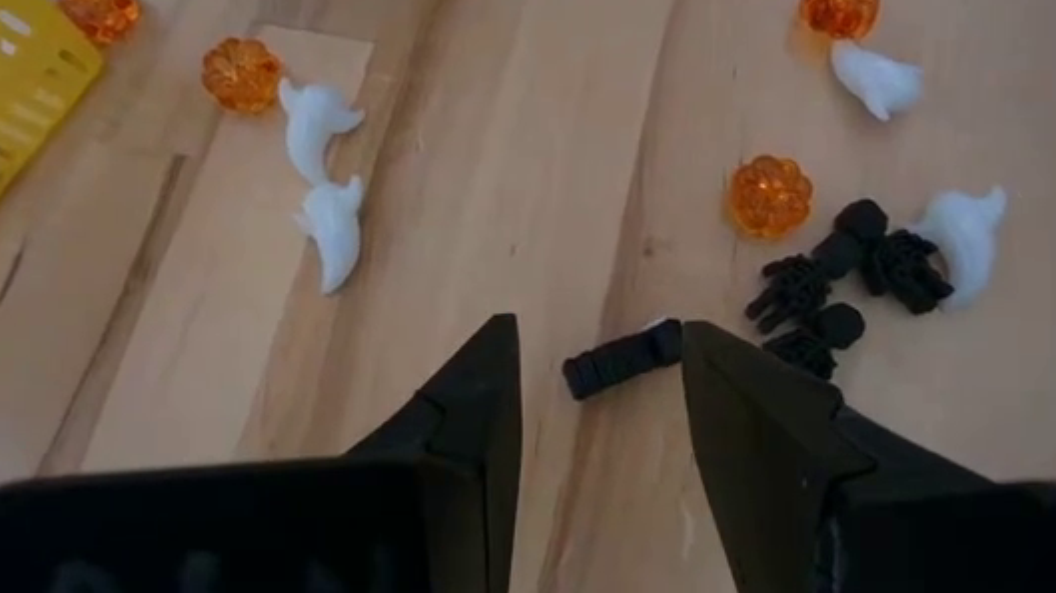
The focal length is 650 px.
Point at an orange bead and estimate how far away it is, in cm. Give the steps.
Pixel: (769, 186)
Endpoints: (727, 197), (809, 197)
Size in the image = 809 - 727 = 82 px
True size ≈ 2.2 cm
Distance = focal length × true size / size in the image = 650 × 2.2 / 82 = 17.4 cm
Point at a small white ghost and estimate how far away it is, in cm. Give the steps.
Pixel: (885, 80)
Endpoints: (832, 68), (916, 100)
Size in the image = √((916 - 832)² + (100 - 68)²) = 90 px
True size ≈ 2.5 cm
Distance = focal length × true size / size in the image = 650 × 2.5 / 90 = 18.1 cm
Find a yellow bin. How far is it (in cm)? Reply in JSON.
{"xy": [16, 58], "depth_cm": 18.6}
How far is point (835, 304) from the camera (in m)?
0.17
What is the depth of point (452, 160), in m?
0.20
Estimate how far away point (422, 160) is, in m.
0.20
